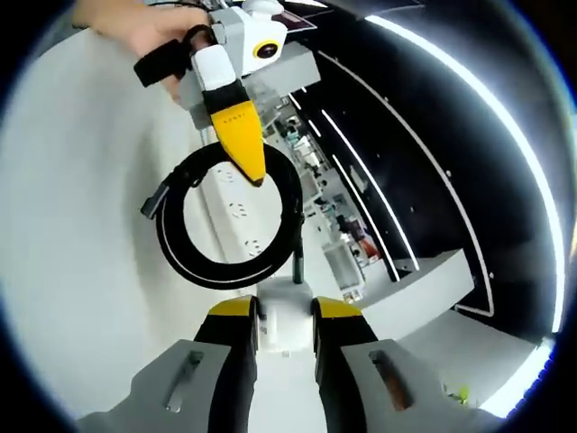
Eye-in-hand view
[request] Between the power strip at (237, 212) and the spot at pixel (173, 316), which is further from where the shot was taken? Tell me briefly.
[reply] The power strip at (237, 212), I'd say.
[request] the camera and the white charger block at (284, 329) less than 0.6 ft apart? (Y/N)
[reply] Y
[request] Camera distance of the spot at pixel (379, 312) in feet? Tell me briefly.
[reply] 7.5 ft.
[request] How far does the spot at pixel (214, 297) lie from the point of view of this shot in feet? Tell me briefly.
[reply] Maybe 0.5 ft.
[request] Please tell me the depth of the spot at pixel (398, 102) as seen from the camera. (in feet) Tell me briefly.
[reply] About 7.4 ft from the camera.
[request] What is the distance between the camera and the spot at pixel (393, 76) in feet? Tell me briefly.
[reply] Maybe 6.6 ft.
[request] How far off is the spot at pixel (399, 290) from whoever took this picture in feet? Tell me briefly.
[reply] 7.5 ft or so.
